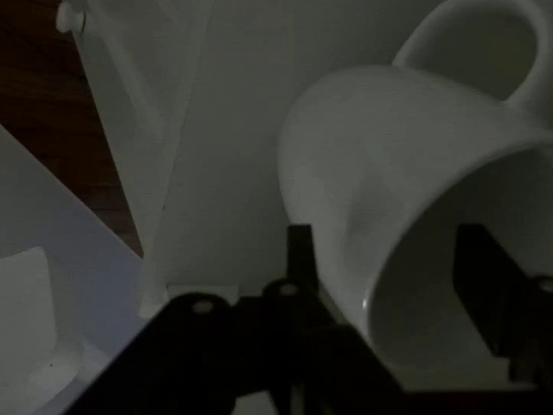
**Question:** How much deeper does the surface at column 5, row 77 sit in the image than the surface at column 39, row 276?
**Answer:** ~674 mm

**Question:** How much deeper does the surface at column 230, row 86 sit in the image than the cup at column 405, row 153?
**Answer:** ~60 mm

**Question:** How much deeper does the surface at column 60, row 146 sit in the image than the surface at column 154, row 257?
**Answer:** ~824 mm

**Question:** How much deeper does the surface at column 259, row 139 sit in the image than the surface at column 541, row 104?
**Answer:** ~71 mm

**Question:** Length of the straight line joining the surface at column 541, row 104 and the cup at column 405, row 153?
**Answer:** ~48 mm

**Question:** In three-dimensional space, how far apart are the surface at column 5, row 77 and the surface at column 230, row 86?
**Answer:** ~899 mm

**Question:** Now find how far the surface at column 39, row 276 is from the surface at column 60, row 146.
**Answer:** ~844 mm

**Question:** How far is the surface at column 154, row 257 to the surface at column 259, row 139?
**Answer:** ~76 mm

